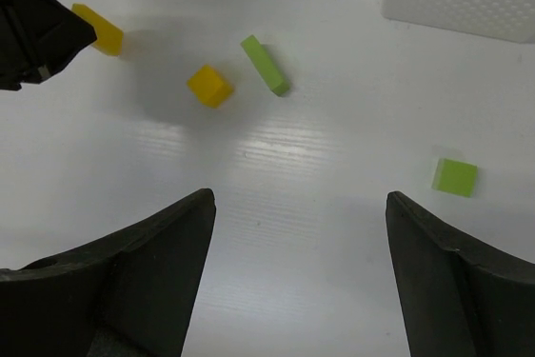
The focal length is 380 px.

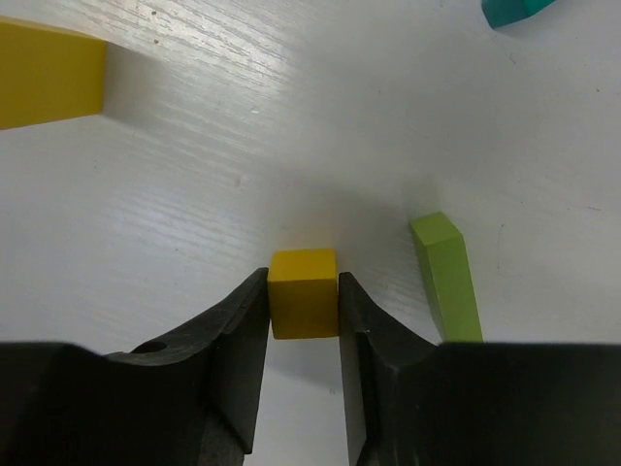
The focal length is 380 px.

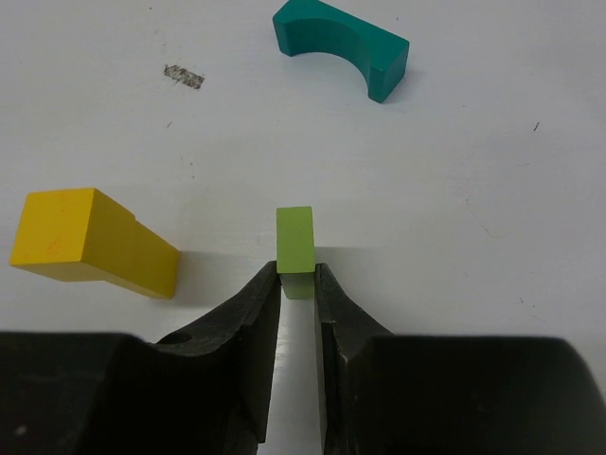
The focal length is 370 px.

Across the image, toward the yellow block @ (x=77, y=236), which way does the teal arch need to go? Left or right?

left

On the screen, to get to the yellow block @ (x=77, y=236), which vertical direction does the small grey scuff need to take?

down

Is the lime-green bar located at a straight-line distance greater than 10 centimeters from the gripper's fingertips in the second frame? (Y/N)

N

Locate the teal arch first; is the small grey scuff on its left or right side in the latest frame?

left

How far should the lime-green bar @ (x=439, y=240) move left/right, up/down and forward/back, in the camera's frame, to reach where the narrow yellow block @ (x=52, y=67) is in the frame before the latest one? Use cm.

left by 11.4 centimeters, up by 4.8 centimeters, back by 2.5 centimeters

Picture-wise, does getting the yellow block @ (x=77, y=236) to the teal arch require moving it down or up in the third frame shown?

up

